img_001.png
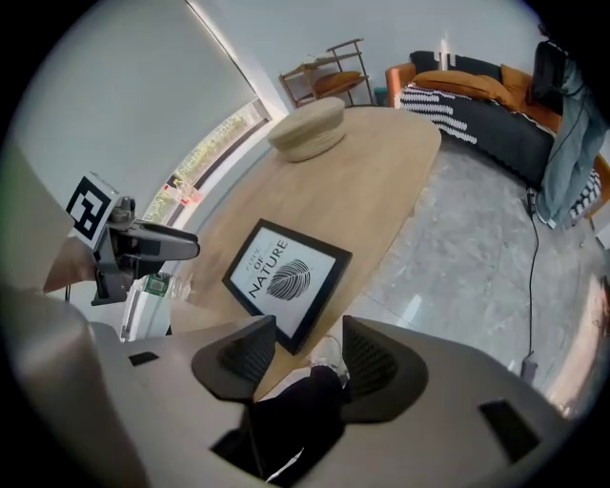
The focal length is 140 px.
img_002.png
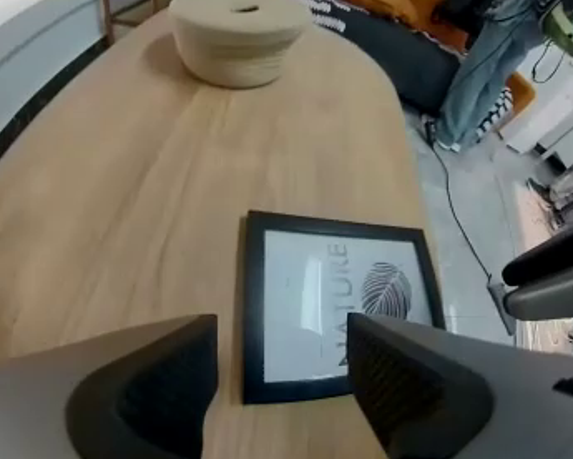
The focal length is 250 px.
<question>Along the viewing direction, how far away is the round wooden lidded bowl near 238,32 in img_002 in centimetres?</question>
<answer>23.0 cm</answer>
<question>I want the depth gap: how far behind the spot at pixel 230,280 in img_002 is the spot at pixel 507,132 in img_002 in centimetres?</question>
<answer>166.3 cm</answer>
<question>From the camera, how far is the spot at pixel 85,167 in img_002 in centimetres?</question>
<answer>20.6 cm</answer>
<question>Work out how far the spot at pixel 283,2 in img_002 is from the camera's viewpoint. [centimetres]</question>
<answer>29.4 cm</answer>
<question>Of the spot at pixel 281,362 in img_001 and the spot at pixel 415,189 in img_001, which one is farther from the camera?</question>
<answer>The spot at pixel 415,189 in img_001</answer>
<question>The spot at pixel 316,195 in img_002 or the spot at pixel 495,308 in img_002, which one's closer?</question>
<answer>The spot at pixel 316,195 in img_002</answer>
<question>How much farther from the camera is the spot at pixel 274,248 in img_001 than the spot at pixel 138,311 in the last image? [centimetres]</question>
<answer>7.1 cm</answer>
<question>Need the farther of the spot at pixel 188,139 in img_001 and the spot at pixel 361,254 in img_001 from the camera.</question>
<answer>The spot at pixel 188,139 in img_001</answer>
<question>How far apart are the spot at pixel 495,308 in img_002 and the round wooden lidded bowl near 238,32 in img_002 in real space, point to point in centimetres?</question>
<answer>139.4 cm</answer>
